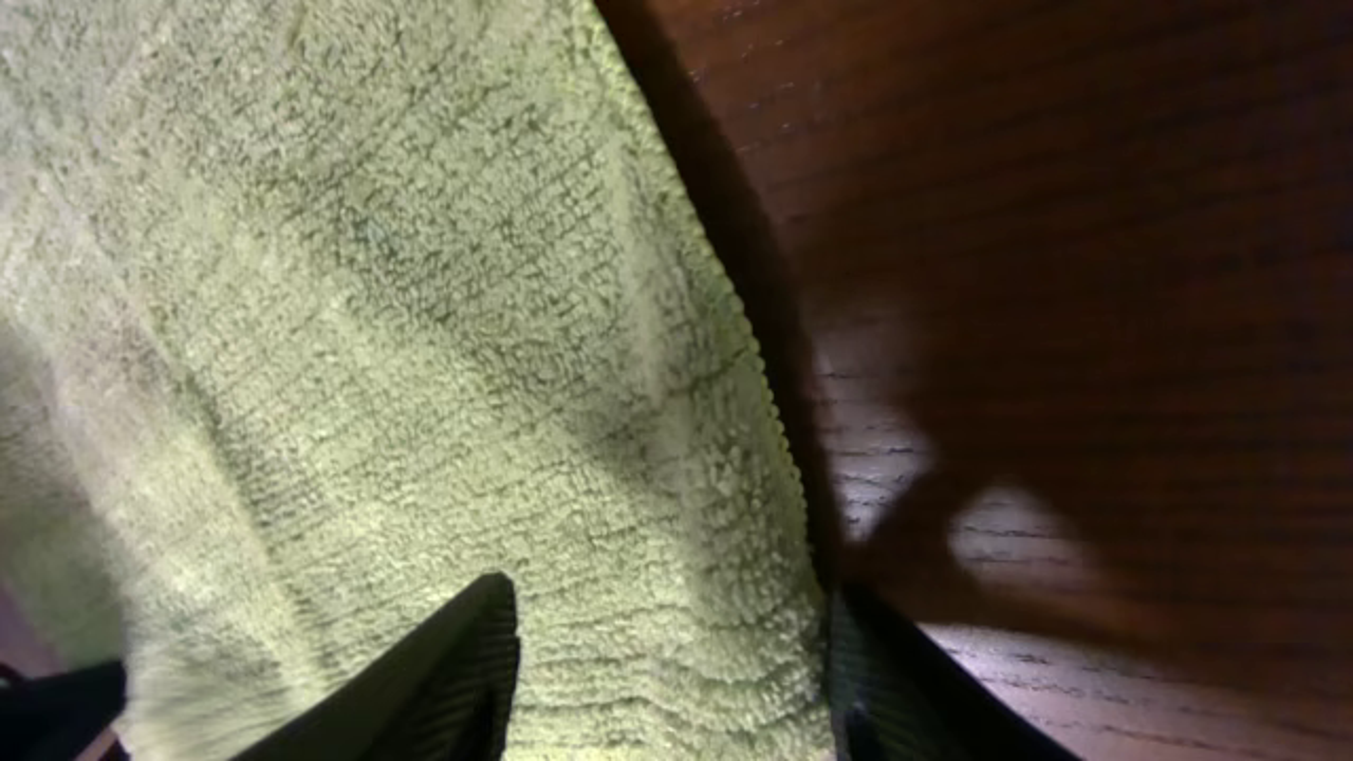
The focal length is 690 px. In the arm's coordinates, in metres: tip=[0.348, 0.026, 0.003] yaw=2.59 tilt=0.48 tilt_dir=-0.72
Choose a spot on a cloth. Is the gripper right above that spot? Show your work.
Cloth: pixel (383, 381)
Where the gripper would land: (701, 586)
Offset right in the image: about -0.068 m
Offset up in the image: about 0.021 m
Image right, in the arm's axes = (cos(yaw), sin(yaw)) = (cos(2.59), sin(2.59)) = (-0.852, 0.524)
Image up, in the arm's axes = (-sin(yaw), cos(yaw)) = (-0.524, -0.852)
Move = offset right * image right + offset up * image up = -0.068 * (-0.852, 0.524) + 0.021 * (-0.524, -0.852) = (0.047, -0.054) m
New position = tip + move = (0.348, 0.026) + (0.047, -0.054) = (0.395, -0.028) m
Distance to move = sqrt(0.047^2 + (-0.054)^2) = 0.072 m
Lined up (within 0.02 m)? 0.072 >= 0.02, so no
